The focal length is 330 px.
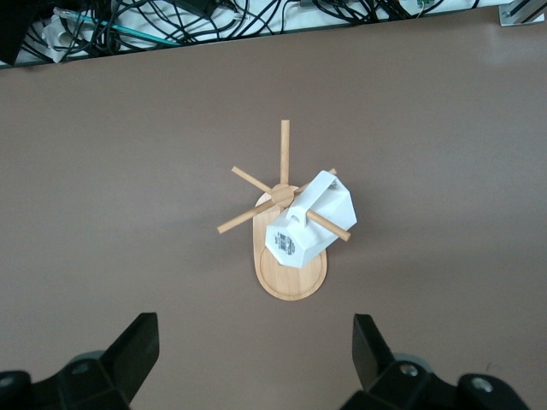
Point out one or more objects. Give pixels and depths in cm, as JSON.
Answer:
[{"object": "cup", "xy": [309, 223], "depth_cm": 38.2}]

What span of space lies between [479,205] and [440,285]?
17.1cm

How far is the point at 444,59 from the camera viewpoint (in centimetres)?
63.6

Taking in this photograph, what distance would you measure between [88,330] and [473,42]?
3.088ft

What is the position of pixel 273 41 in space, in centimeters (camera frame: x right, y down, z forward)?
(-0.4, -32.9, 64.8)

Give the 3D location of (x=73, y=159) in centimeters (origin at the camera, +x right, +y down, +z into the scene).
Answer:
(-40.5, -9.9, 65.8)

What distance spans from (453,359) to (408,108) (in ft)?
1.601

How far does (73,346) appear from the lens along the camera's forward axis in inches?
25.69

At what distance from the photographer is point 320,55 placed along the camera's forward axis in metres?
0.644

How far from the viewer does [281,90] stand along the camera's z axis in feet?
2.119

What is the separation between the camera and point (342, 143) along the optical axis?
2.104 feet

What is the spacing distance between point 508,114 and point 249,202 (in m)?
0.527

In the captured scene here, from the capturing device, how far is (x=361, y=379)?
0.443 feet

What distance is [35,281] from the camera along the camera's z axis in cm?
65.7

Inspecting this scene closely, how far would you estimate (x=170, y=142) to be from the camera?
0.651 metres
